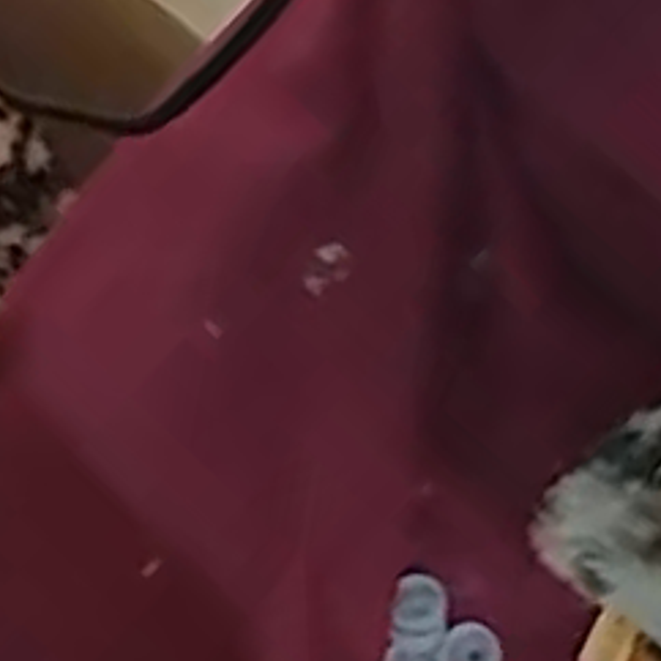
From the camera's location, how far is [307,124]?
450 millimetres

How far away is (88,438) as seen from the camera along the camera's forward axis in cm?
43.5

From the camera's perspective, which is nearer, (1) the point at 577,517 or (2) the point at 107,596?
(1) the point at 577,517

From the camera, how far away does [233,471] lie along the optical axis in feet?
1.414

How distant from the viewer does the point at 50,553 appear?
0.425 meters

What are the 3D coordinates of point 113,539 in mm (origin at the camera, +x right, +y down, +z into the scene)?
(-61, 58, 427)

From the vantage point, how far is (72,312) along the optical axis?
1.467 ft

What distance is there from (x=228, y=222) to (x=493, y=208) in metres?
0.076

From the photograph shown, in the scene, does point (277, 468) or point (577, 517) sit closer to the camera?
point (577, 517)

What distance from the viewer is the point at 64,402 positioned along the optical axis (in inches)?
17.26

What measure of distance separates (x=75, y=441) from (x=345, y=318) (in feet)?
0.277

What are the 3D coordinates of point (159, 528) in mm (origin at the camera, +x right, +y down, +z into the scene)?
(-48, 55, 428)

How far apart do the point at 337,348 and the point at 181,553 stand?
0.237 ft

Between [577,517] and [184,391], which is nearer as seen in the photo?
[577,517]

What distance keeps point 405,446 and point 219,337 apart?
0.201 feet

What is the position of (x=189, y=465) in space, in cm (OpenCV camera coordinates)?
(-4.0, 3.8, 43.3)

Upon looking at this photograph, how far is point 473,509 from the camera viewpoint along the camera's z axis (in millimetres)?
442

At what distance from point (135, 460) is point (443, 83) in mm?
136

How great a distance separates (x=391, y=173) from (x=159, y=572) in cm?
13.0

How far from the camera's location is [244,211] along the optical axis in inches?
17.71

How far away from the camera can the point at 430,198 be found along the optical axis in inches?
17.23
